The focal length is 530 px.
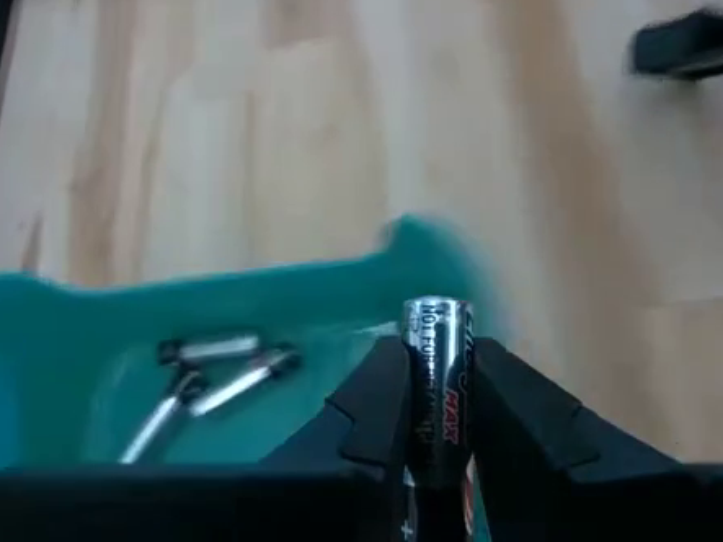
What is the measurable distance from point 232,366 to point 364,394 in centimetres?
18.5

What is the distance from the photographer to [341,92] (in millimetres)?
299

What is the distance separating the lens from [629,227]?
0.787 ft

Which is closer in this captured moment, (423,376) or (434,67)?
(423,376)

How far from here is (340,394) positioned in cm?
7.8

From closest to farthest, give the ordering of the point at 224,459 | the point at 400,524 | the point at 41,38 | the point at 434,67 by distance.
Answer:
the point at 400,524 → the point at 224,459 → the point at 434,67 → the point at 41,38

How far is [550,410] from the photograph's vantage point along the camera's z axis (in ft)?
0.233

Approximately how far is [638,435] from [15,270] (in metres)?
0.327

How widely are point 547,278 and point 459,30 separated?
155 millimetres

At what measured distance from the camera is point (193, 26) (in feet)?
1.111

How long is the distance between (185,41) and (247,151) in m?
0.097

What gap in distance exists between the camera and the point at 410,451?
3.40 inches

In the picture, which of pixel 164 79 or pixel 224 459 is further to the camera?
pixel 164 79

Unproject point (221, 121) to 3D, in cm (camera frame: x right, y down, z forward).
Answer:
(-8.0, -8.6, 30.9)

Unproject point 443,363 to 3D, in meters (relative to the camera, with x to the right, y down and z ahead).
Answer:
(0.014, 0.016, 0.090)

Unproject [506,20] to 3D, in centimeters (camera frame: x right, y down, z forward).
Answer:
(8.2, -14.2, 29.3)

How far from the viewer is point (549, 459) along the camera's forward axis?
60mm

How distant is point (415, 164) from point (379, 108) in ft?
0.136

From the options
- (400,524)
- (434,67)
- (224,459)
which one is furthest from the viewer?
(434,67)

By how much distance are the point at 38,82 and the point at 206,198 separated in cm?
15.8

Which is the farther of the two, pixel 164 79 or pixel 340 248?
pixel 164 79

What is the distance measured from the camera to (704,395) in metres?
0.210

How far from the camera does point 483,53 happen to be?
11.37 inches
